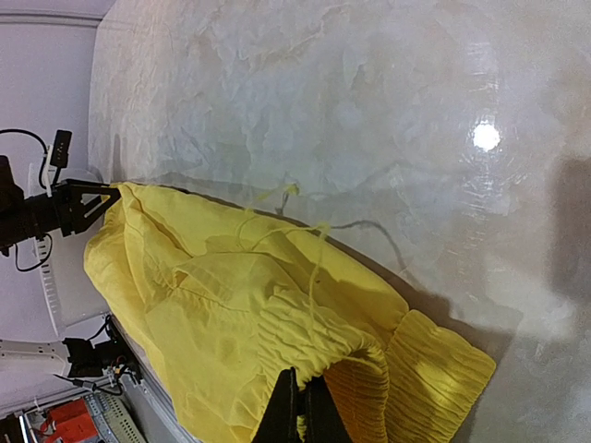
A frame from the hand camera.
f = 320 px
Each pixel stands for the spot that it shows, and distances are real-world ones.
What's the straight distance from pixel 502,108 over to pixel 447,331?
Roughly 10.1 cm

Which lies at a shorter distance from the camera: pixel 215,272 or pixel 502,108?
Pixel 502,108

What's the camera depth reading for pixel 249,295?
Roughly 15.1 cm

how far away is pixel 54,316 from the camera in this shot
Roughly 43.8 cm

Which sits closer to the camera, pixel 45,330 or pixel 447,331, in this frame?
Pixel 447,331

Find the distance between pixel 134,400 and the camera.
Roughly 70.8 cm

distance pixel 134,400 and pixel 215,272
Roughly 82.6 cm

